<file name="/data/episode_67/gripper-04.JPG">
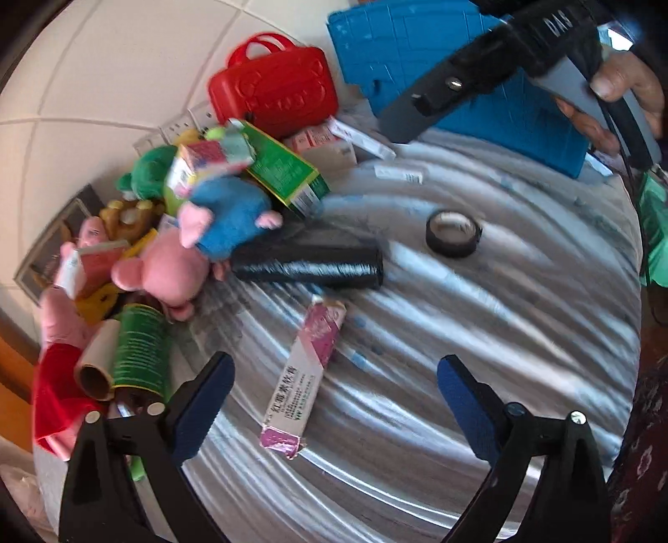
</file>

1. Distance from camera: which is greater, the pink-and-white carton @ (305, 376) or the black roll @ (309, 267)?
the black roll
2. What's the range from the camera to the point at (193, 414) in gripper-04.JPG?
0.069 m
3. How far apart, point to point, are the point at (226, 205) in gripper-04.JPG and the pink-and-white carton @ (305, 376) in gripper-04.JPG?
0.182 m
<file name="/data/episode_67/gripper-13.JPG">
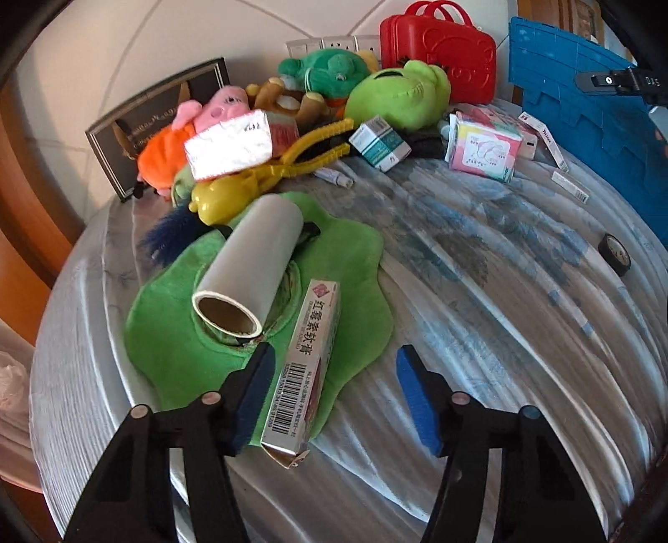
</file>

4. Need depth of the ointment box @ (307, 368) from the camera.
0.118 m
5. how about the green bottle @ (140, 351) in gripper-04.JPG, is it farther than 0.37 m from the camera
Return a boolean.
false
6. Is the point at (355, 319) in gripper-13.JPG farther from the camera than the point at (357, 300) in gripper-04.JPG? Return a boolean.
false
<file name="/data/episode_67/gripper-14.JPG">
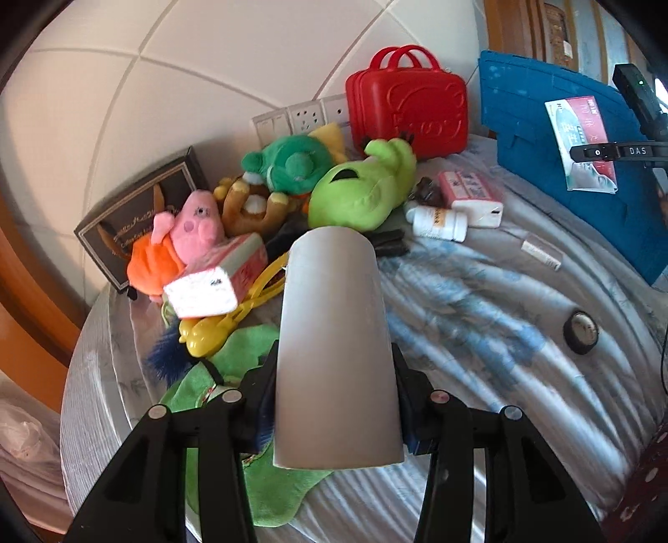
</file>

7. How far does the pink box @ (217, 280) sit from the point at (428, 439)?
0.221 m
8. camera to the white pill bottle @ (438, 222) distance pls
0.326 m
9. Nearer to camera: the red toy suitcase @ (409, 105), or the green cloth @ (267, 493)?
the green cloth
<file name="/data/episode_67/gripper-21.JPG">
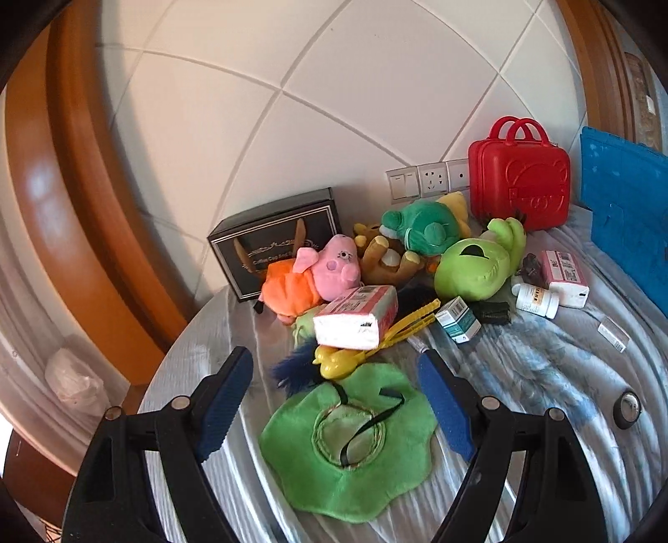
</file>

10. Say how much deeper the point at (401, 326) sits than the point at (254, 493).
0.125 m
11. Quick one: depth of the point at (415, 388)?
0.303 m
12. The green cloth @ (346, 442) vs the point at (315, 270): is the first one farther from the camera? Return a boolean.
false
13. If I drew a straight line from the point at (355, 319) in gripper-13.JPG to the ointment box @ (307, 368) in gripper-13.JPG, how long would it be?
0.055 m
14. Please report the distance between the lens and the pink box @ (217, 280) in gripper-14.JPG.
0.227 m
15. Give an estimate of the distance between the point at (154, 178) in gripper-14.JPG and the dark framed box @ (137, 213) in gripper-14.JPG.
0.070 m
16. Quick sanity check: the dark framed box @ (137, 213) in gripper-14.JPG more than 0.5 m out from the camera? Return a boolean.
false
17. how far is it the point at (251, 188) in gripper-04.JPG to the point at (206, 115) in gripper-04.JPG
0.492 m
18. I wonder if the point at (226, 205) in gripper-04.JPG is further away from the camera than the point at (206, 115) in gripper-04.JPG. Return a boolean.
false
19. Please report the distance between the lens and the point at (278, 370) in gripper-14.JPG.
0.083 m
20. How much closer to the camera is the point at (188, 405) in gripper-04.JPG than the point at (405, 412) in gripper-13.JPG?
0.061 m
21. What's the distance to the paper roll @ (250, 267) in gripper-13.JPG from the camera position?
0.145 m
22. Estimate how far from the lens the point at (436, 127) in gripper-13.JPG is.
0.329 m
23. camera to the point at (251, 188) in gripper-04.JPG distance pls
0.253 m
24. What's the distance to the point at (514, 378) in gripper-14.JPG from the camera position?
0.199 m
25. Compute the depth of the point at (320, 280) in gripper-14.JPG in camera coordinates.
0.098 m
